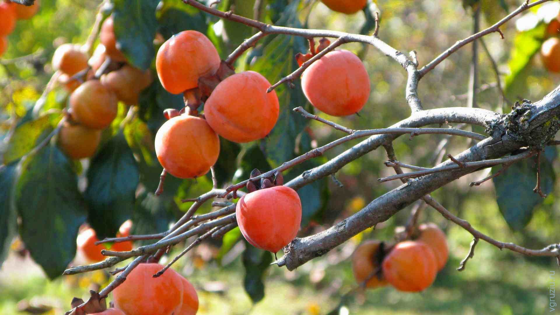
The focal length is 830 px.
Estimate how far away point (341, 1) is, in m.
0.924
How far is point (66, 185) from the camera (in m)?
1.032
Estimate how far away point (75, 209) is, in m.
1.023
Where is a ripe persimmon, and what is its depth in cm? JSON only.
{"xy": [242, 107], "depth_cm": 76.1}
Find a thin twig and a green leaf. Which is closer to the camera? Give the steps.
Thin twig: pixel (457, 166), depth ~ 69.2 cm
Green leaf: pixel (49, 208), depth ~ 101.7 cm
Depths: 69.2 < 101.7
Closer: thin twig
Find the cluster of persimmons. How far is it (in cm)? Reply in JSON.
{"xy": [94, 90], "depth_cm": 101.8}
